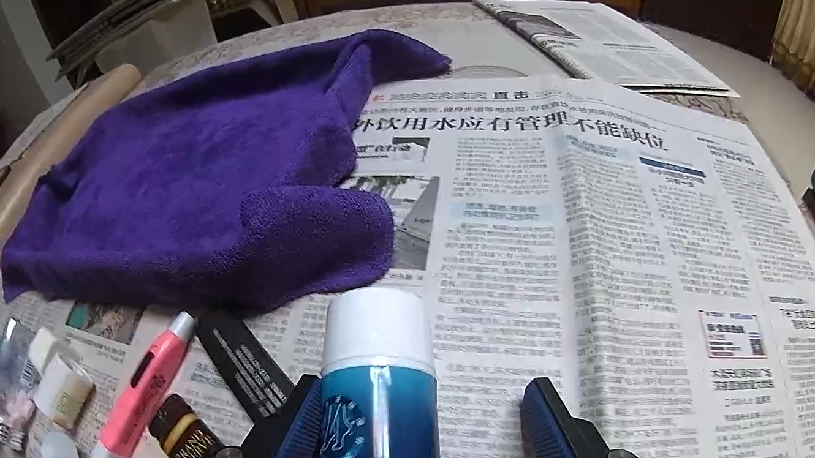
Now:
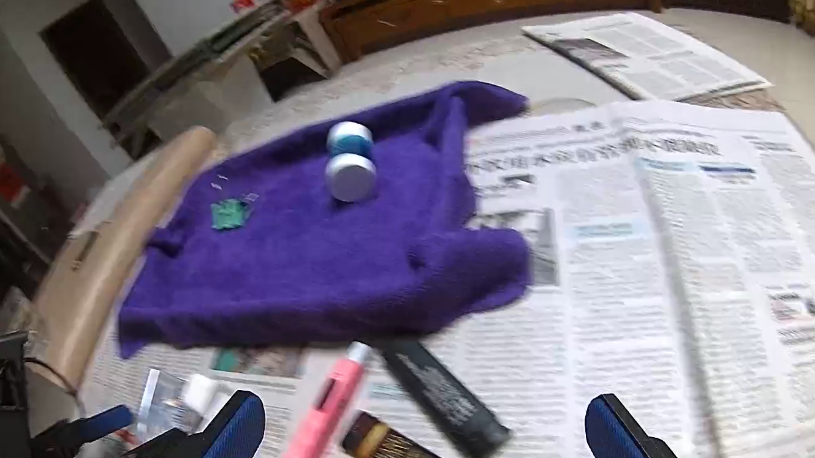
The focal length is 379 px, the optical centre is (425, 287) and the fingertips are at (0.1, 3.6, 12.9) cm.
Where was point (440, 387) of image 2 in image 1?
[254, 376]
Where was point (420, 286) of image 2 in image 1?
[237, 252]
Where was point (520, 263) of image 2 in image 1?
[375, 237]
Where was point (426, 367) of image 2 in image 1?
[241, 350]
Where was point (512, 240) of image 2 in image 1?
[367, 206]
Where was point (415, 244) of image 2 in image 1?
[246, 198]
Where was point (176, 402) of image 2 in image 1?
[25, 357]
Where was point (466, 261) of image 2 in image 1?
[299, 225]
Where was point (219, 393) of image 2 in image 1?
[55, 351]
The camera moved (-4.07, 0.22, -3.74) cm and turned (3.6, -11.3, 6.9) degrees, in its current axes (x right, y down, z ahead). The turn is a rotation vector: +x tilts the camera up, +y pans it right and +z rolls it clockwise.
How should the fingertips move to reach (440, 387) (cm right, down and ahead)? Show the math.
In image 1: (254, 376)
Lens distortion: too large to triangulate
Depth by eye ~ 17.2 cm
Right of the camera ~ 0.7 cm
Down from the camera ~ 4.7 cm
Offset = (right, down, depth) - fingertips = (0.7, 4.7, 17.2) - (0.1, 3.6, 12.9) = (0.6, 1.1, 4.3) cm
Between the fingers? no
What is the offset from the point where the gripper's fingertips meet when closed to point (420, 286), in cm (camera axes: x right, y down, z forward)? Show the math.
In image 1: (237, 252)
Lens distortion: too large to triangulate
Depth by eye ~ 17.5 cm
Right of the camera = (x - centre x) * depth / focal length = (420 - 425) * 17.5 / 379 = -0.2 cm
Down from the camera = (y - centre y) * depth / focal length = (286 - 287) * 17.5 / 379 = 0.0 cm
Offset = (right, down, depth) - fingertips = (-0.2, 0.0, 17.5) - (0.1, 3.6, 12.9) = (-0.3, -3.6, 4.6) cm
Between the fingers? no
